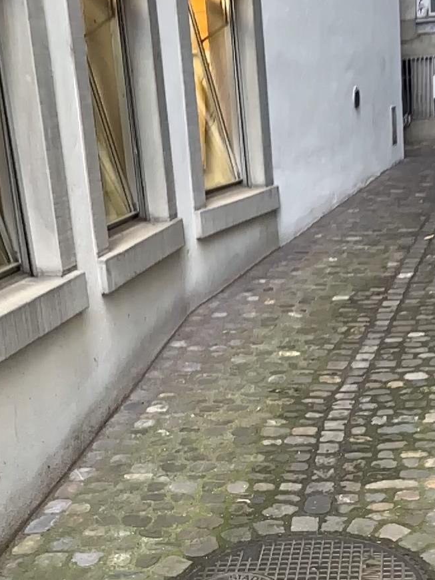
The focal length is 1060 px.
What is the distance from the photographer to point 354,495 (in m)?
3.34

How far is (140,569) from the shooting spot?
3.01 m

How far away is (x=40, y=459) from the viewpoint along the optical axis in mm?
3577

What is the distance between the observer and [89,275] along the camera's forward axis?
397cm

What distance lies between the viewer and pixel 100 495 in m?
3.53

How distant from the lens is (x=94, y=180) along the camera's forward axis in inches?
163

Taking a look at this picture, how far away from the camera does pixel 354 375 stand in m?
4.39

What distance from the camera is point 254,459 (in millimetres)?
3679

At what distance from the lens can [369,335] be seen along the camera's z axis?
192 inches
